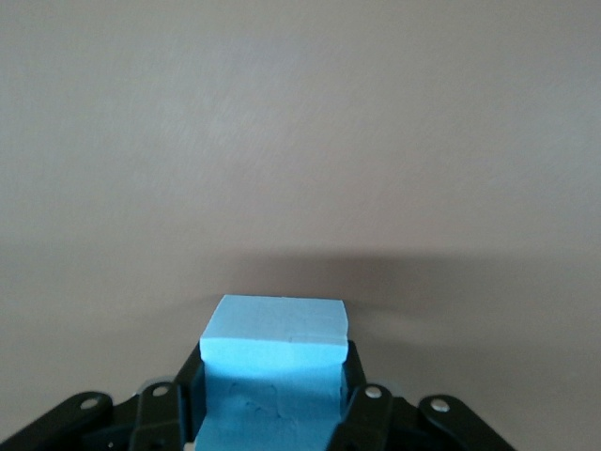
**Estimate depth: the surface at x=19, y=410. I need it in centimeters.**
19.7 centimeters

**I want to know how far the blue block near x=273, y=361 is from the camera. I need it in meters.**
0.136 meters

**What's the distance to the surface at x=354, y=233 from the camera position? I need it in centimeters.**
19.0 centimeters

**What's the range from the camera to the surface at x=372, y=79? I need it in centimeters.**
18.3 centimeters

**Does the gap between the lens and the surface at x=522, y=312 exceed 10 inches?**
nope

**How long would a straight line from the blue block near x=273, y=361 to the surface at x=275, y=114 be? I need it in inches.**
4.7 inches

